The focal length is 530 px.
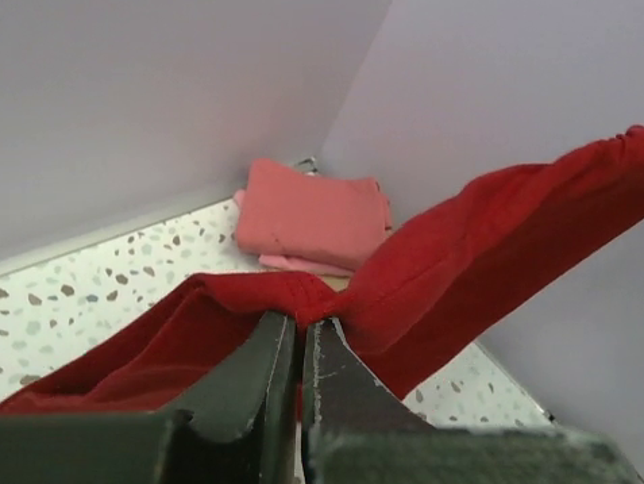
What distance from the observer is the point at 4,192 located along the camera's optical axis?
0.628 metres

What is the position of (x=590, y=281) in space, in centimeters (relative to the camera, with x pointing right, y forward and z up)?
(41.6, 80.5, -6.1)

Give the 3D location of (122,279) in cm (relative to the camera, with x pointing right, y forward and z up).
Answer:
(-28.0, 74.6, -5.2)

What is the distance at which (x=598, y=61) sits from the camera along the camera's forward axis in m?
0.699

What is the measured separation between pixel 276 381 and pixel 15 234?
71.8 cm

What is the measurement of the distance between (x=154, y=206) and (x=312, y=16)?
1.260 ft

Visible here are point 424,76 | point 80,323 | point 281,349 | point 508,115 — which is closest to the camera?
point 281,349

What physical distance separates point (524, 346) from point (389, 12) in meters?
0.630

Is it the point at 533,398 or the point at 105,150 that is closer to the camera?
the point at 105,150

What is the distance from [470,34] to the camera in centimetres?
81.2

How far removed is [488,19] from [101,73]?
0.560 metres

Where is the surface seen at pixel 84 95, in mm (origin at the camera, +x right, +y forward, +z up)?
(-274, 602, 169)

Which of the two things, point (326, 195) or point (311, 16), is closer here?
point (311, 16)

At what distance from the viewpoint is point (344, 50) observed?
903mm

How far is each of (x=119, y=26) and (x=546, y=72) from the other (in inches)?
22.86

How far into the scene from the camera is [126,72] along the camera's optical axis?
0.620 meters

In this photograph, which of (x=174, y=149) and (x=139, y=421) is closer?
(x=139, y=421)

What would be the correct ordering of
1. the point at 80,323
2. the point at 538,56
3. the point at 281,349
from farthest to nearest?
the point at 538,56, the point at 80,323, the point at 281,349

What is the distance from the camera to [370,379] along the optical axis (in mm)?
89

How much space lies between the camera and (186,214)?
868mm

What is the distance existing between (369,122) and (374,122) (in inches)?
0.56

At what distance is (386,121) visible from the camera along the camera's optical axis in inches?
38.45

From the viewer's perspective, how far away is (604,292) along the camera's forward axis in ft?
2.608
